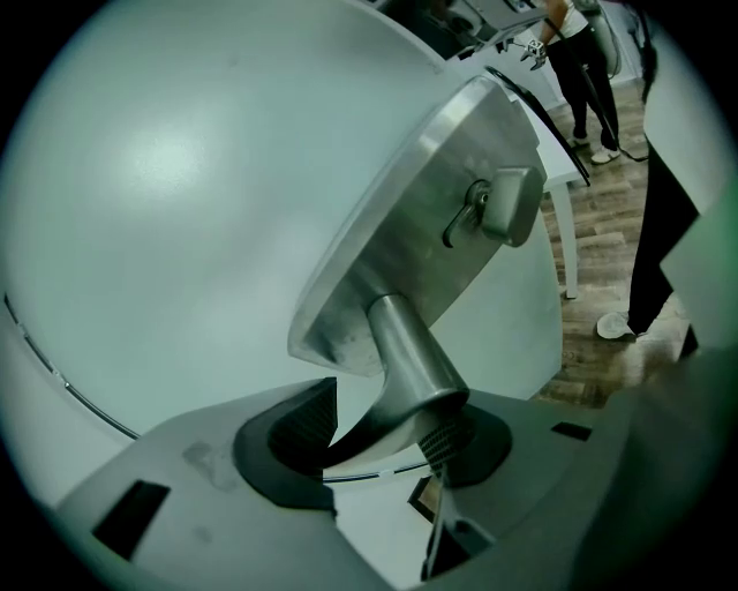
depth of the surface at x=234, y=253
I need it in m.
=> 0.409 m
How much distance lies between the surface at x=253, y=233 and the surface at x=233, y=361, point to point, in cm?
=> 37.1 cm
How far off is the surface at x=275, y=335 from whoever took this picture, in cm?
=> 46.6 cm
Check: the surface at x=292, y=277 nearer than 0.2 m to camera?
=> no
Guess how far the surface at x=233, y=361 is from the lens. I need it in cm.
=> 39.5 cm
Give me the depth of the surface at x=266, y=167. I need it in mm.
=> 442 mm
